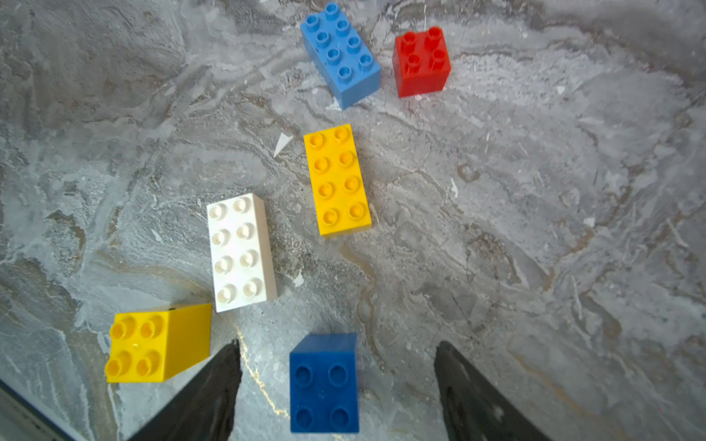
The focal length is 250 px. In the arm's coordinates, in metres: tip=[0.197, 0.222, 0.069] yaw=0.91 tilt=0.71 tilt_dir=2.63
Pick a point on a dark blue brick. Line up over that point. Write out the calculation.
Dark blue brick: pixel (322, 359)
Going straight down, the gripper lands at: (348, 339)
Error right in the picture: about -0.012 m
Error up in the picture: about -0.006 m
Picture right, in the arm's axes = (cos(yaw), sin(yaw)) = (cos(0.91), sin(0.91)) = (0.614, 0.790)
Picture up, in the arm's axes = (-sin(yaw), cos(yaw)) = (-0.790, 0.614)
Move = error right * picture right + error up * picture up = -0.012 * (0.614, 0.790) + (-0.006) * (-0.790, 0.614) = (-0.003, -0.013) m
New position = tip + move = (0.197, 0.222) + (-0.003, -0.013) = (0.194, 0.209) m
Distance to move = sqrt((-0.003)^2 + (-0.013)^2) = 0.013 m
Lined up before the move (within 0.02 m)? 0.013 < 0.02, so yes
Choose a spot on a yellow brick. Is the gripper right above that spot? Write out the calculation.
Yellow brick: pixel (160, 339)
Going straight down, the gripper lands at: (348, 339)
Error right in the picture: about -0.099 m
Error up in the picture: about -0.001 m
Picture right, in the arm's axes = (cos(yaw), sin(yaw)) = (cos(0.91), sin(0.91)) = (0.614, 0.790)
Picture up, in the arm's axes = (-sin(yaw), cos(yaw)) = (-0.790, 0.614)
Move = error right * picture right + error up * picture up = -0.099 * (0.614, 0.790) + (-0.001) * (-0.790, 0.614) = (-0.060, -0.079) m
New position = tip + move = (0.197, 0.222) + (-0.060, -0.079) = (0.137, 0.143) m
Distance to move = sqrt((-0.060)^2 + (-0.079)^2) = 0.099 m
Lined up (within 0.02 m)? 0.099 >= 0.02, so no
